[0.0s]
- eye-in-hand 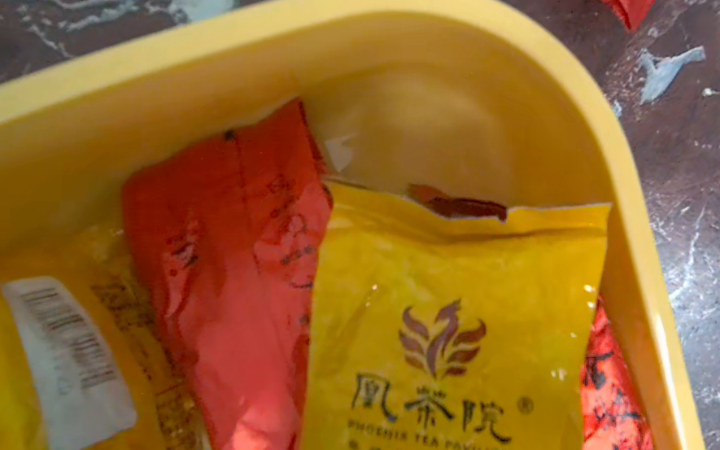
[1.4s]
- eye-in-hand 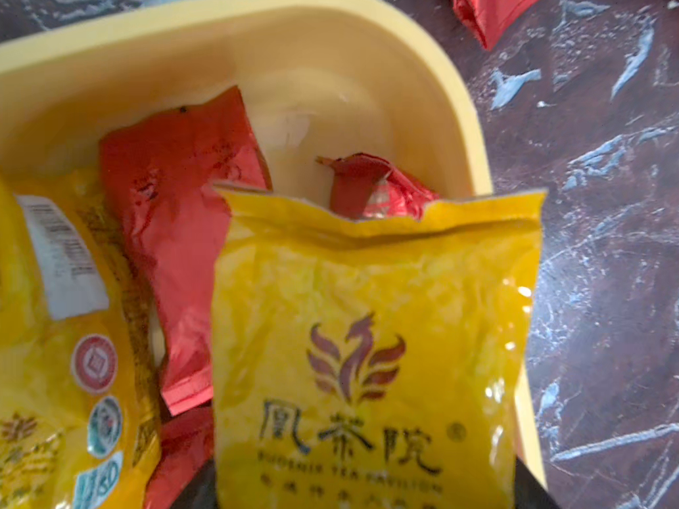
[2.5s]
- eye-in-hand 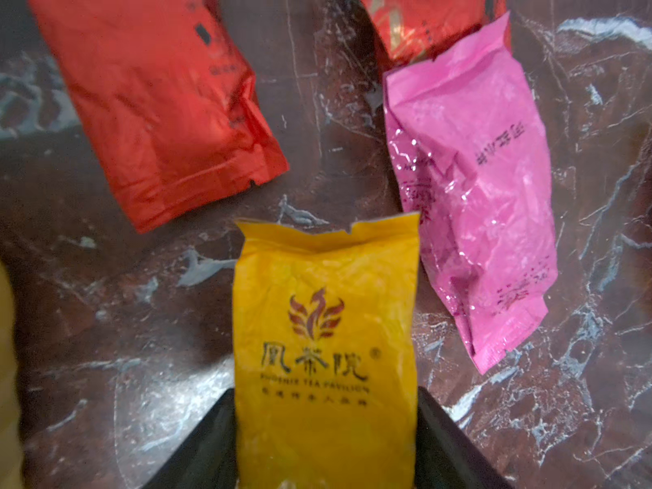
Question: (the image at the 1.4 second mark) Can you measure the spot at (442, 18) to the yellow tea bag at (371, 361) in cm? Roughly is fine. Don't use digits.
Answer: Sixteen centimetres

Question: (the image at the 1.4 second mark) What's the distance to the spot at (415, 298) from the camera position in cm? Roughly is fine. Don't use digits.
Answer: Seven centimetres

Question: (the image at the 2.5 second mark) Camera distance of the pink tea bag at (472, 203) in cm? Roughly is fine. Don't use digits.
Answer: Ten centimetres

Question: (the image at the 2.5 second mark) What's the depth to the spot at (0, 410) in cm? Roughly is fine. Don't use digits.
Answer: Eight centimetres

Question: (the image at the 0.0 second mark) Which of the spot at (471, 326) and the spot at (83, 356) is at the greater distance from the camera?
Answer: The spot at (83, 356)

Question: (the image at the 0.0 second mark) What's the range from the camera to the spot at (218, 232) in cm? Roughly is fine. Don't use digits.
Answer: Fifteen centimetres

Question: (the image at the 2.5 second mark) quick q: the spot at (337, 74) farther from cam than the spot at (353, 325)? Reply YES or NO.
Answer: YES

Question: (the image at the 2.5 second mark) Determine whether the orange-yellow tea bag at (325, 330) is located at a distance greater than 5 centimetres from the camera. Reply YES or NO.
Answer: YES

